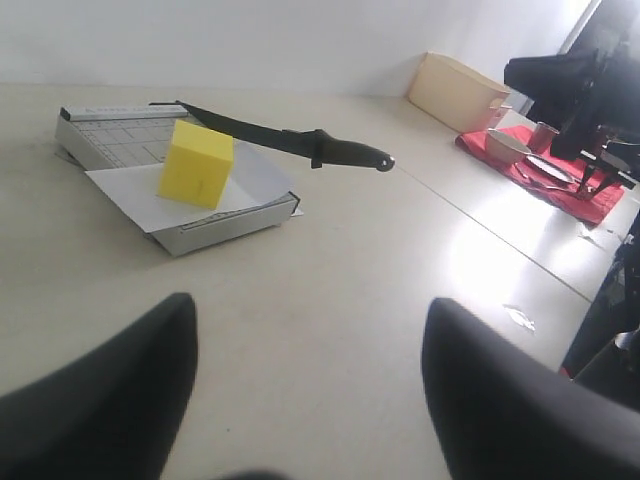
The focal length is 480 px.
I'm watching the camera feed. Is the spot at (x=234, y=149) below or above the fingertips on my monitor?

The spot at (x=234, y=149) appears above the fingertips in the picture.

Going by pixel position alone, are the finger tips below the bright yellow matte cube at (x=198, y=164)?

Yes.

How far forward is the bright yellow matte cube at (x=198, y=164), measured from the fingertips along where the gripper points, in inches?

About 14 inches.

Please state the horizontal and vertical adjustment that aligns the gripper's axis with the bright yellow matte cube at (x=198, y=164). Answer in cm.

The gripper should go 11 centimeters left and 5 centimeters down.

